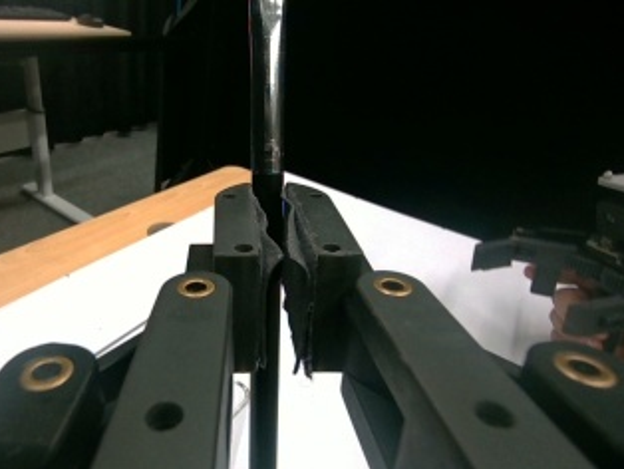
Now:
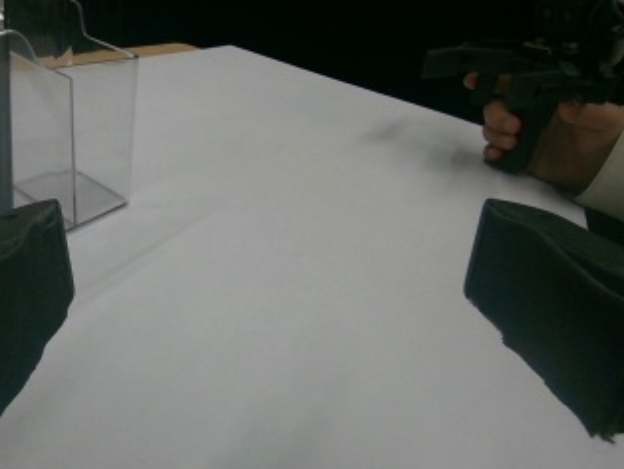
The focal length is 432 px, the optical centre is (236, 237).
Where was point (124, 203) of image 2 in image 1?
out of view
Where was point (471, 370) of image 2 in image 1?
out of view
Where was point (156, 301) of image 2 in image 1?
out of view
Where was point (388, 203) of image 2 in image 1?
hidden
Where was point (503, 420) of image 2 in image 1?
out of view
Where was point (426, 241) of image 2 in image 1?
out of view
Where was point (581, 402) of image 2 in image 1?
on the gripper
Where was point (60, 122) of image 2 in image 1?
out of view
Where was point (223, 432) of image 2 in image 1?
out of view
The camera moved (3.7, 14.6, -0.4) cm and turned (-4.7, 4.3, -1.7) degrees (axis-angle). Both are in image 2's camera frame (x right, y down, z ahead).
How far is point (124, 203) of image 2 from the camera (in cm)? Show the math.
Match in image 1: out of view, so can't triangulate
Depth by eye ≈ 25.7 cm
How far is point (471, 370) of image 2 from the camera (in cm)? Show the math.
Match in image 1: out of view, so can't triangulate
Depth by eye ≈ 19.5 cm
